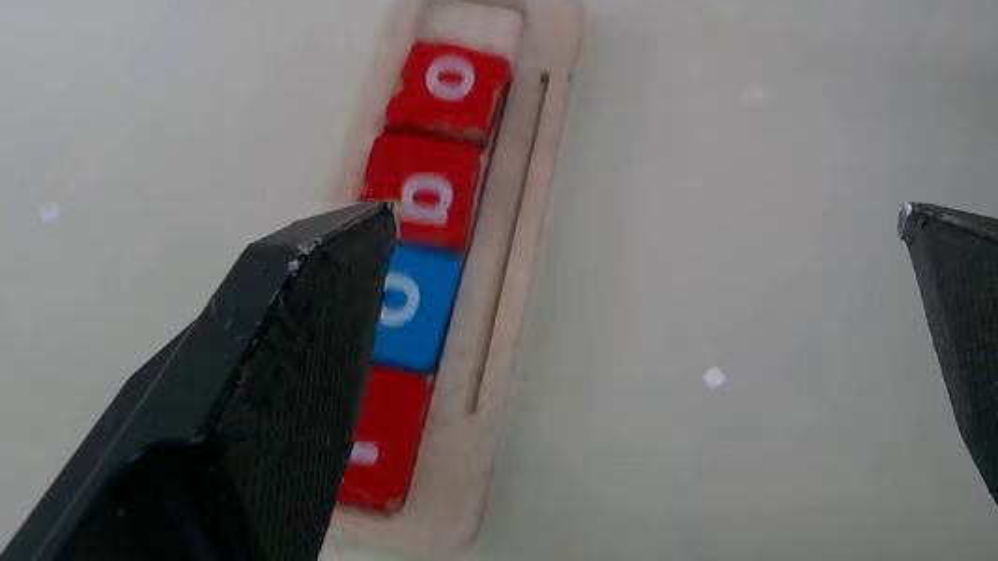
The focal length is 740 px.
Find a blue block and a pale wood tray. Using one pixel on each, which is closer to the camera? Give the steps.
Blue block: at (423, 275), depth ≈ 19.2 cm
Pale wood tray: at (531, 27), depth ≈ 24.0 cm
Compare the depths: 19.2 < 24.0
Answer: blue block
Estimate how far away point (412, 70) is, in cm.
21.9
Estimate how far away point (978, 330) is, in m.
0.084
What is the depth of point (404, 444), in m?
0.174
